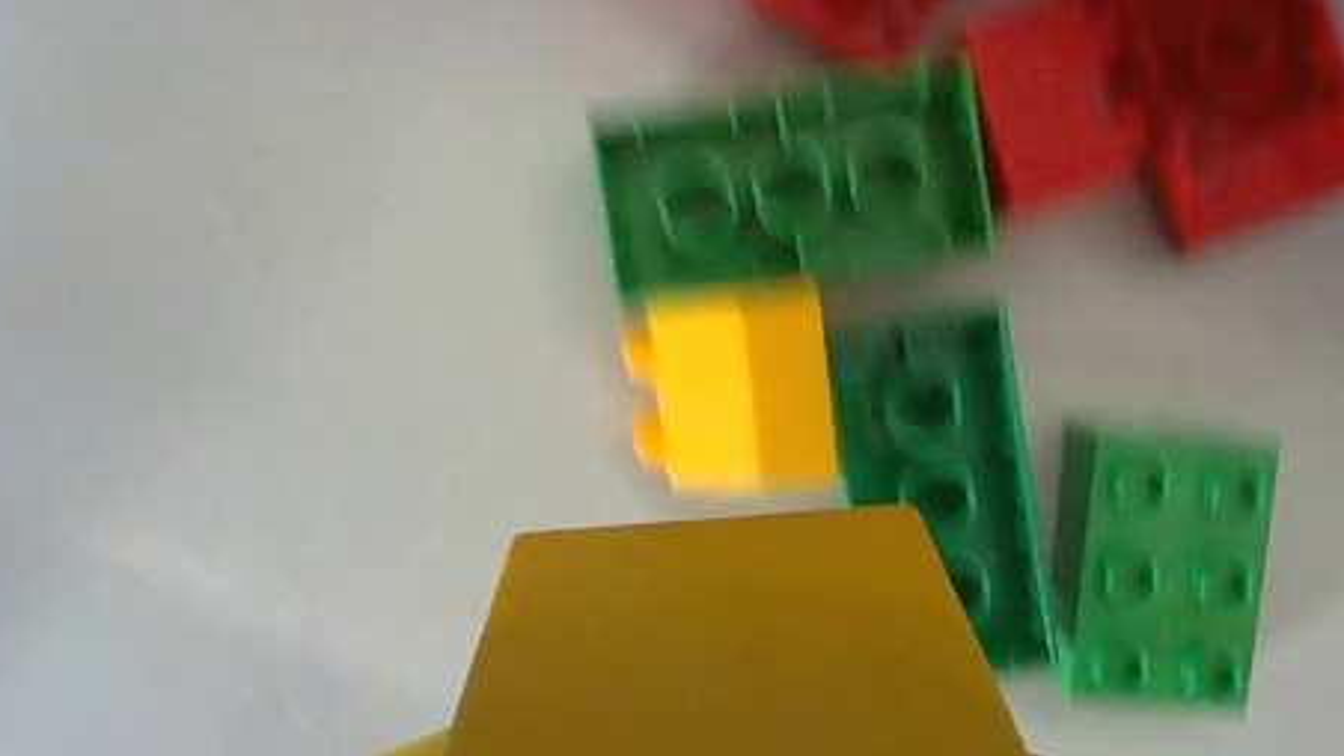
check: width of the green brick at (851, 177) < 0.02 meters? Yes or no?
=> no
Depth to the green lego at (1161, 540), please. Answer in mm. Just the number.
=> 198
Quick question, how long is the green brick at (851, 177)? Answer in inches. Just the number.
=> 2.4
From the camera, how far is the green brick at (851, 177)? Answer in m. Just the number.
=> 0.192
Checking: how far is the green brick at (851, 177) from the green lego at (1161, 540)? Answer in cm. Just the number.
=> 8.1
